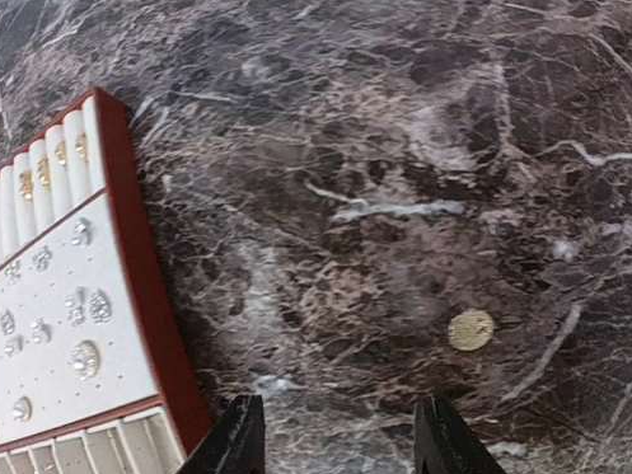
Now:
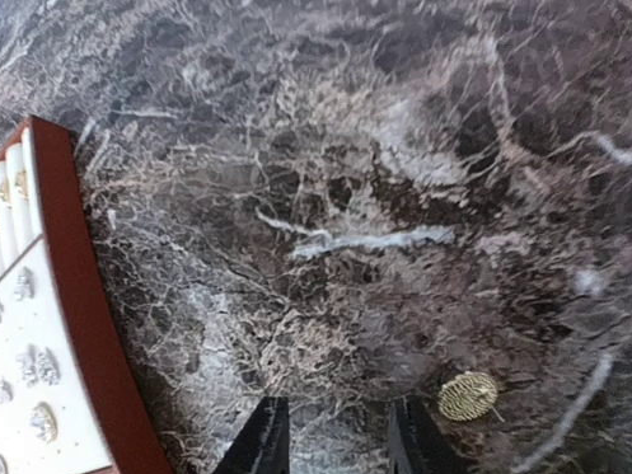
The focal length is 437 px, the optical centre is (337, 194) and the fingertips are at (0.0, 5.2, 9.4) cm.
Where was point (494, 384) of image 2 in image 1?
[491, 321]
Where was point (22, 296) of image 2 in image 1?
[78, 243]
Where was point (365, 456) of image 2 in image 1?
[384, 384]
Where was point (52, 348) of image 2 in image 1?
[106, 289]
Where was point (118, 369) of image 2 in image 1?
[164, 312]
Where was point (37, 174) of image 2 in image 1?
[101, 138]
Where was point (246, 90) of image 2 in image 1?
[300, 86]
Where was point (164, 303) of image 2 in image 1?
[214, 255]
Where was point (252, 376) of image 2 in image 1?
[292, 316]
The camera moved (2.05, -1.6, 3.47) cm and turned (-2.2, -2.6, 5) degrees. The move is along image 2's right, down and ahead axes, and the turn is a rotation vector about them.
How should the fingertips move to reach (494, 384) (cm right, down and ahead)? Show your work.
Same point in image 1: (491, 321)
Lens distortion: too large to triangulate
Estimated depth ≈ 10.2 cm
Right of the camera ≈ 4.1 cm
Down from the camera ≈ 5.0 cm
From the fingertips = (right, down, depth) - fingertips = (4.1, 5.0, 10.2) - (0.0, 5.2, 9.4) = (4.1, -0.2, 0.8) cm
Between the fingers? maybe
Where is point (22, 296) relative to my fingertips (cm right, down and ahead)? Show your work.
Same point in image 1: (78, 243)
Lens distortion: too large to triangulate
Estimated depth ≈ 14.0 cm
Right of the camera ≈ -12.6 cm
Down from the camera ≈ 4.1 cm
From the fingertips = (right, down, depth) - fingertips = (-12.6, 4.1, 14.0) - (0.0, 5.2, 9.4) = (-12.6, -1.1, 4.6) cm
Between the fingers? no
